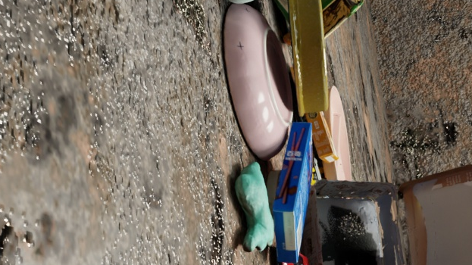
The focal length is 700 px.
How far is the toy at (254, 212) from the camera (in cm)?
72.1
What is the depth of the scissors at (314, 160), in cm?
108.2
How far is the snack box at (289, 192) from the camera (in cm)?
82.3
